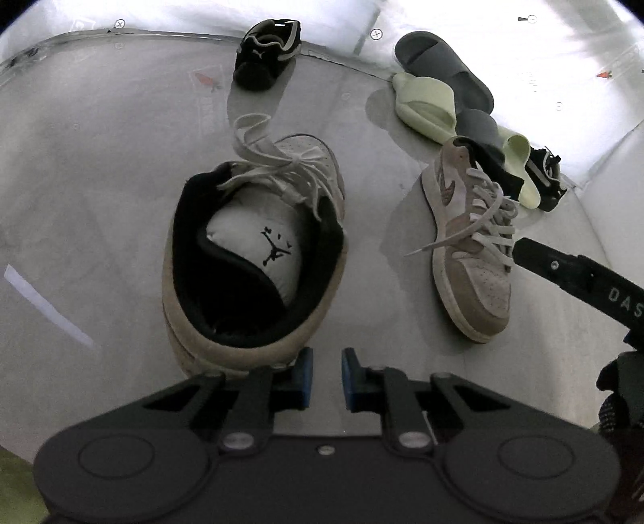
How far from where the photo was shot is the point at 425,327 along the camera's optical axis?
264 millimetres

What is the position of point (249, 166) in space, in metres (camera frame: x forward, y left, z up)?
(0.147, 0.042, 0.058)

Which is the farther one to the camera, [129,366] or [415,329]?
[415,329]

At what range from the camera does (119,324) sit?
0.571 ft

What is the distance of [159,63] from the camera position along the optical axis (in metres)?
0.338

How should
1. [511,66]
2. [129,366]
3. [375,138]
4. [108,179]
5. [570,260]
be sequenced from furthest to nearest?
1. [511,66]
2. [375,138]
3. [108,179]
4. [129,366]
5. [570,260]

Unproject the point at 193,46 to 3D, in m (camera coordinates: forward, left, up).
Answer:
(0.393, 0.255, 0.430)

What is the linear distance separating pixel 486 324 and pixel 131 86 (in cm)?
53.1

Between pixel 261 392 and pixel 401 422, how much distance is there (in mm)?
39

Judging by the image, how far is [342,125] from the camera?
0.380 metres

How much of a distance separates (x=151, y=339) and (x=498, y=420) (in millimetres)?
205

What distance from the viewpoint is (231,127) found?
306 mm

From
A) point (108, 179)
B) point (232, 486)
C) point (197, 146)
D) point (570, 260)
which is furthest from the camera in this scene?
point (197, 146)

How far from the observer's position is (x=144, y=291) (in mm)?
192

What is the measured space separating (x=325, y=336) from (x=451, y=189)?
0.661 feet

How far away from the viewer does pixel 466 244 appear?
10.21 inches

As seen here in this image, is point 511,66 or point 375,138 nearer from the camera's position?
point 375,138

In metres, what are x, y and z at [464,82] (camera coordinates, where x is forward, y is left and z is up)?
(0.502, -0.293, 0.421)

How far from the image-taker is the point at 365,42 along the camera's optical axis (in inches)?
19.05

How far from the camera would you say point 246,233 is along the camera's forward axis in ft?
0.461

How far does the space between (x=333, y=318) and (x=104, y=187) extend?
0.812 feet

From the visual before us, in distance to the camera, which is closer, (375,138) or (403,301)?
(403,301)

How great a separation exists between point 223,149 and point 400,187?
213 mm
